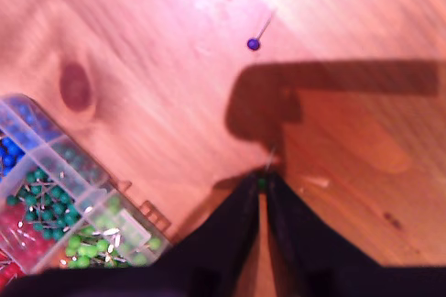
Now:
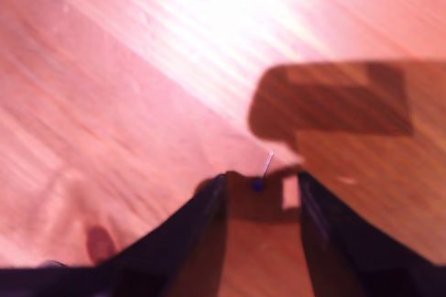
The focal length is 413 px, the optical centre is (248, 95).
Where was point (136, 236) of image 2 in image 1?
[115, 80]
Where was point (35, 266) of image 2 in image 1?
[1, 97]
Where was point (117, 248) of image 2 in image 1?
[93, 91]
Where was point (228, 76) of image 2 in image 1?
out of view
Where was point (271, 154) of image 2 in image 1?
[273, 12]
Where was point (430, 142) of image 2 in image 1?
[442, 23]
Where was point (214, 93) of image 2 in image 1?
out of view
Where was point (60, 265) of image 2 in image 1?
[29, 99]
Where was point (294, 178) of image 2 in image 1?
moved
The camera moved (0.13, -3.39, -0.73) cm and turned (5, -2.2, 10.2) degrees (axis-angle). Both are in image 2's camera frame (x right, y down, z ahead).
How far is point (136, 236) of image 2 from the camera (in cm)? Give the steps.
Same point in image 1: (115, 80)
Lens distortion: small
With the camera's turn undone = (115, 80) rotated by (-5, 2.2, -10.2) degrees = (134, 138)
Disparity in y = 138 - 236 = -98 px
Pixels from centre = 138 - 95 = 43 px
Depth = (focal length × move down - pixels from centre × move ahead) / disparity = (413 × (-3.39) - 43 × (-0.73)) / (-98) = (-1400.07 - (-31.39)) / (-98) = -1368.68 / (-98) = 14.0 cm
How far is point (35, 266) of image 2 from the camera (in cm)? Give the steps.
Same point in image 1: (1, 97)
Lens distortion: small
With the camera's turn undone = (1, 97) rotated by (-5, 2.2, -10.2) degrees = (27, 174)
Disparity in y = 174 - 266 = -92 px
Pixels from centre = 174 - 95 = 79 px
Depth = (focal length × move down - pixels from centre × move ahead) / disparity = (413 × (-3.39) - 79 × (-0.73)) / (-92) = (-1400.07 - (-57.67)) / (-92) = -1342.4 / (-92) = 14.6 cm
